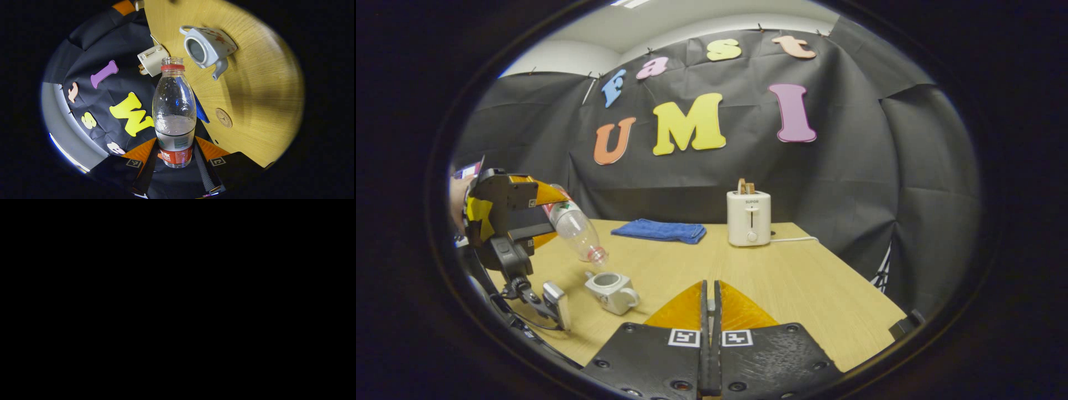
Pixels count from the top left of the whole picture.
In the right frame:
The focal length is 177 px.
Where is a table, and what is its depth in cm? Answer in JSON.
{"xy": [800, 277], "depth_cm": 29.4}
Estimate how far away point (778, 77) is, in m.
0.56
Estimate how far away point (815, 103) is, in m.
0.51
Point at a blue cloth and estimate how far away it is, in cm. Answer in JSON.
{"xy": [660, 230], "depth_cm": 62.6}
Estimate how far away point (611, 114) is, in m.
0.87
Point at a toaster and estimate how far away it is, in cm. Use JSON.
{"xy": [749, 217], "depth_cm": 48.0}
